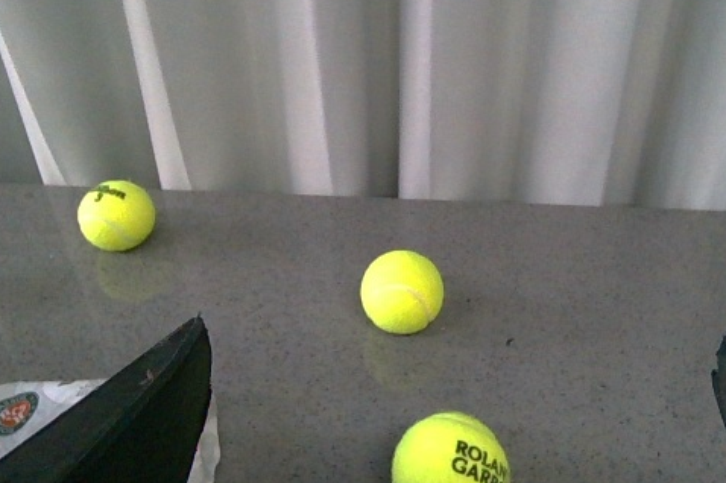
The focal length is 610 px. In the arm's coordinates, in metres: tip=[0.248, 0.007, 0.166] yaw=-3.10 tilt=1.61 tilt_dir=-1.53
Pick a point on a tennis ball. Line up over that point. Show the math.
Tennis ball: pixel (451, 473)
Spot straight below the gripper: below the image
Offset right in the image ≈ 0.012 m
Offset up in the image ≈ 0.144 m
Image right, in the arm's axes = (cos(yaw), sin(yaw)) = (cos(-3.10), sin(-3.10)) = (-0.999, -0.042)
Image up, in the arm's axes = (-sin(yaw), cos(yaw)) = (0.042, -0.999)
Move = offset right × image right + offset up × image up = 0.012 × (-0.999, -0.042) + 0.144 × (0.042, -0.999) = (-0.006, -0.144) m
Target = tip + move = (0.248, 0.007) + (-0.006, -0.144) = (0.242, -0.137) m
Distance to move = √((-0.006)² + (-0.144)²) = 0.144 m
Lined up already (within 0.02 m)? 0.144 ≥ 0.02, so no
